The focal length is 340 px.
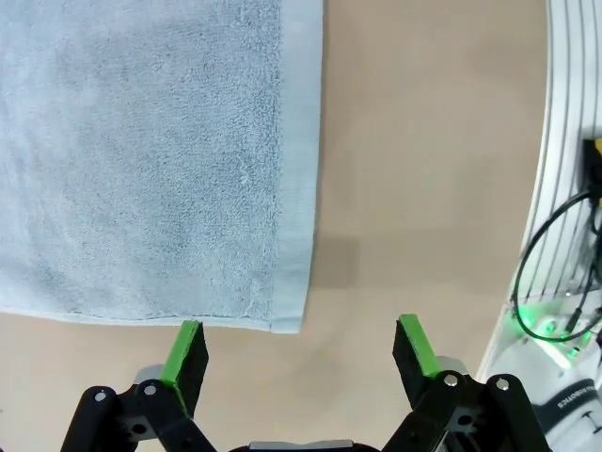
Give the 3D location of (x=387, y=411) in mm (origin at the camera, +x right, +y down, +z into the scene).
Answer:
(69, 142, 239)

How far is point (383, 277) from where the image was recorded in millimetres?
188

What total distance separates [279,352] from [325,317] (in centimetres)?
3.9

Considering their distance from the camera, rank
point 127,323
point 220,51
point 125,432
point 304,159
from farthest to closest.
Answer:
point 127,323 > point 304,159 > point 220,51 > point 125,432

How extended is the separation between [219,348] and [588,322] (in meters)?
0.473

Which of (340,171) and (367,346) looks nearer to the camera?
(340,171)

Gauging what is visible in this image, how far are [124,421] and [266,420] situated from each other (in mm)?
175

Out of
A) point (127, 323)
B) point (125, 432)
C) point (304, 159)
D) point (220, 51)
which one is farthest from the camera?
point (127, 323)

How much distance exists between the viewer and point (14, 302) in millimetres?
181

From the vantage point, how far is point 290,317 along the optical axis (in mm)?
195

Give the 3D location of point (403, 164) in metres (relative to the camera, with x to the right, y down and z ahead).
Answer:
(0.052, -0.034, 0.163)

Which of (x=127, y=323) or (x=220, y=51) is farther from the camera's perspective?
(x=127, y=323)

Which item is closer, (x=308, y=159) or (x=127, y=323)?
(x=308, y=159)

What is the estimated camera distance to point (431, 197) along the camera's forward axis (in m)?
0.170

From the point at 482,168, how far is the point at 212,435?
0.276m

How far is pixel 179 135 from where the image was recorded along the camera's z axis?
15.0cm

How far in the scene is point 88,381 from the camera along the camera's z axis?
8.34 inches

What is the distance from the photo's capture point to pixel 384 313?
198 mm

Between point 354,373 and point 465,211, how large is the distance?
128 millimetres

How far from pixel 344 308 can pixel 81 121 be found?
177 mm

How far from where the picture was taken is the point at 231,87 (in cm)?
14.3

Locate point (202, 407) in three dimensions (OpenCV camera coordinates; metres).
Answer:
(-0.073, 0.130, 0.225)

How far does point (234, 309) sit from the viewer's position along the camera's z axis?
190mm
